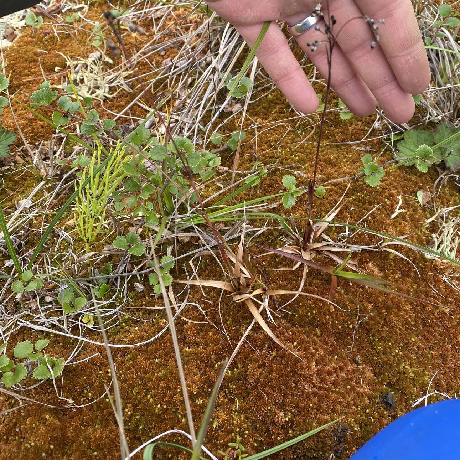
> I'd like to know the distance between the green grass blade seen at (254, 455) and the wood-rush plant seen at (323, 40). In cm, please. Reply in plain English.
It comes to 21.0 cm.
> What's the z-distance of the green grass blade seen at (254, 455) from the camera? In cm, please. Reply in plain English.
Roughly 30.1 cm from the viewpoint.
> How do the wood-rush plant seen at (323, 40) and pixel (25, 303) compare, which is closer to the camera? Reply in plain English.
The wood-rush plant seen at (323, 40), it seems.
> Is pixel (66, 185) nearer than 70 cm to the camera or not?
yes
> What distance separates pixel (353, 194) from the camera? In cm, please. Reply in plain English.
40.2 cm or so.
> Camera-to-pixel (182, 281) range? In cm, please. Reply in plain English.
About 36.3 cm from the camera.
